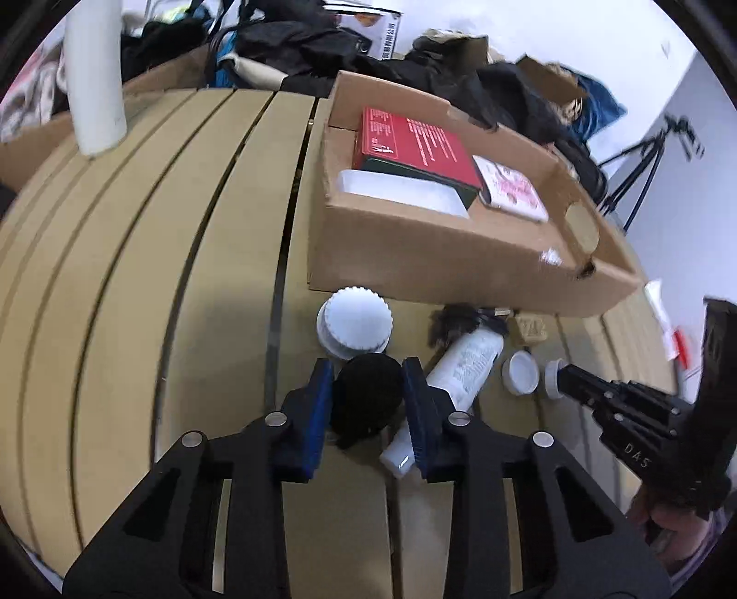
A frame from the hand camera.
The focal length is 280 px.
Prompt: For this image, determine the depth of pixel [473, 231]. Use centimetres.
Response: 12.4 centimetres

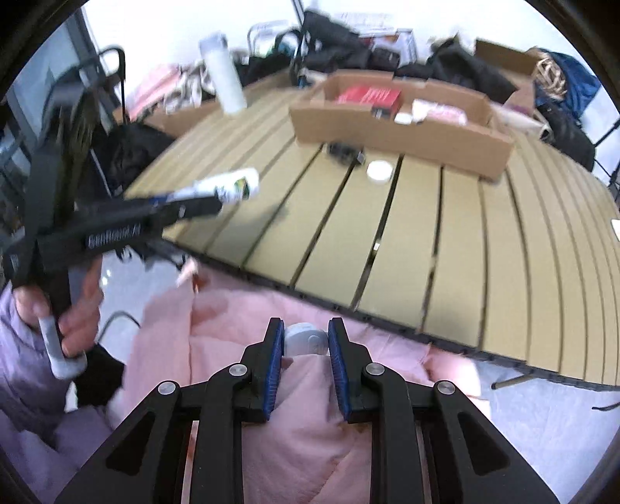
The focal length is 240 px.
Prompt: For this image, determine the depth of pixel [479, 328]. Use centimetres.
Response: 16.9 centimetres

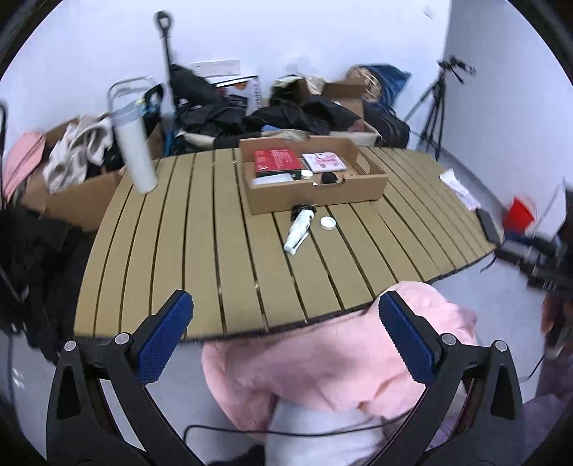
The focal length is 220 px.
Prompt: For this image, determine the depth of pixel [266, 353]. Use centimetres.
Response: 25.9 centimetres

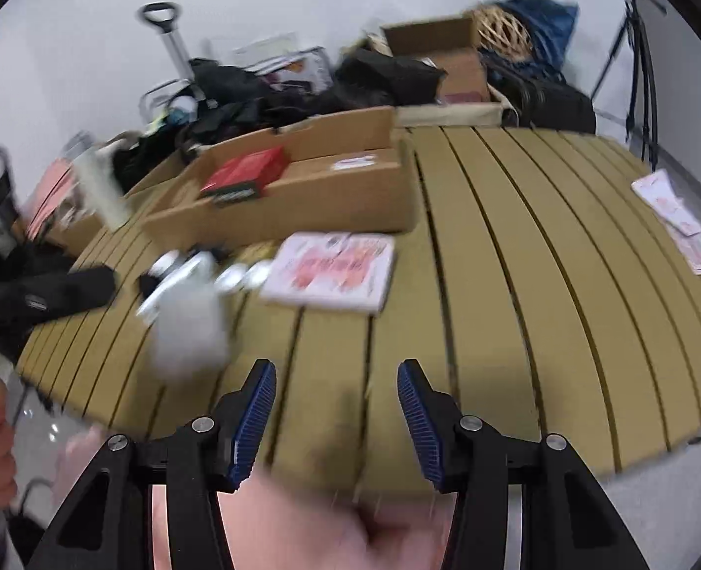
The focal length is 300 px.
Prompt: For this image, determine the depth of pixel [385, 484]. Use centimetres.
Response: 15.0 centimetres

